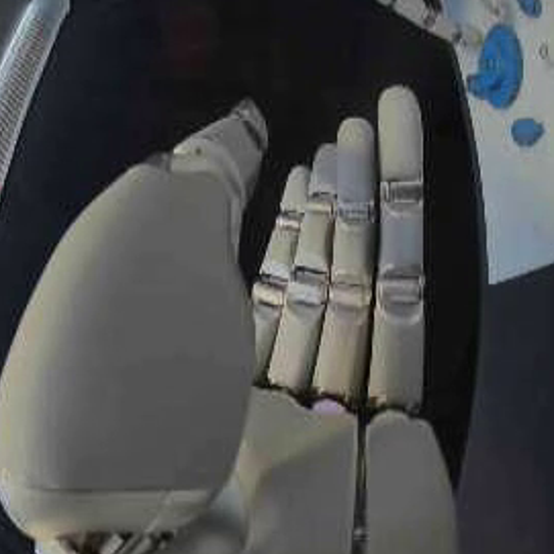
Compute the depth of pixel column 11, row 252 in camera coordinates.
About 603 mm from the camera.

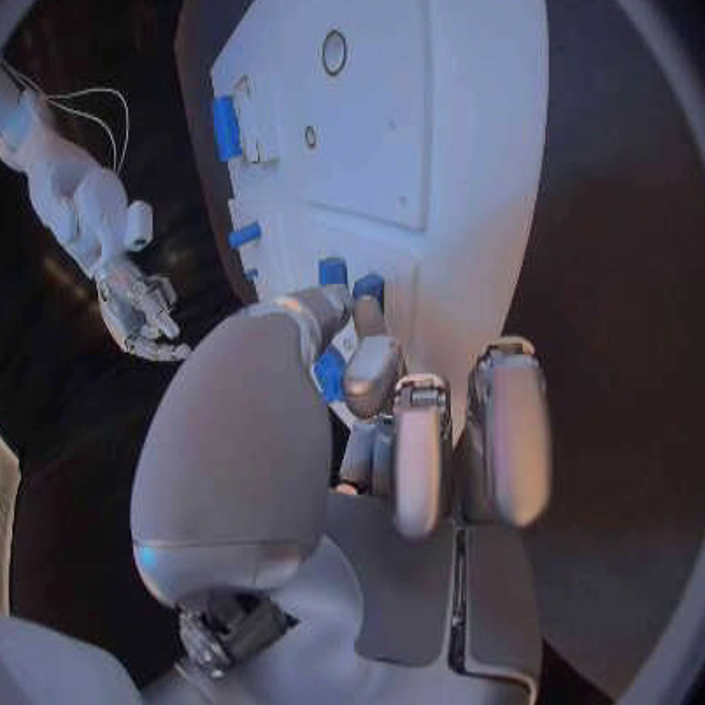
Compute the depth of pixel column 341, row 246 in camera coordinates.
About 173 mm from the camera.

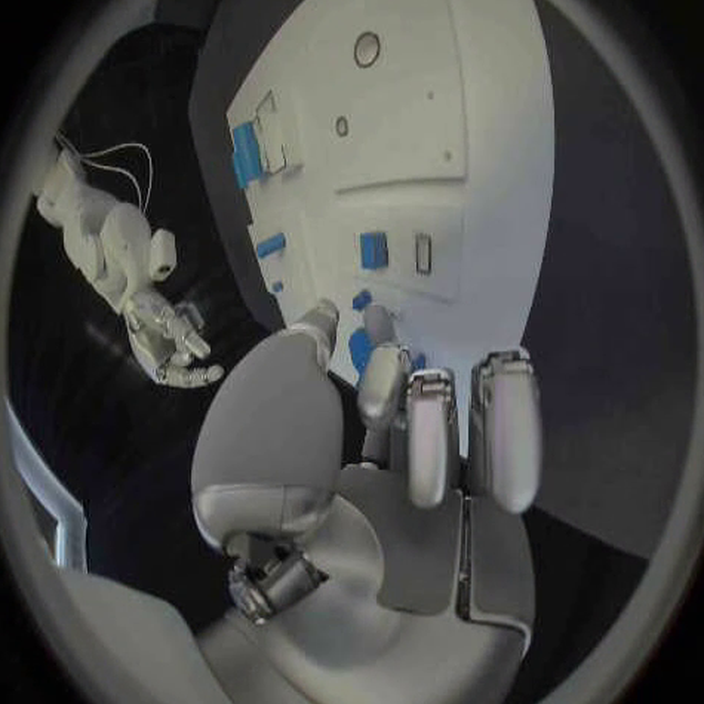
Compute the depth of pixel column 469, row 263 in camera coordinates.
About 117 mm from the camera.

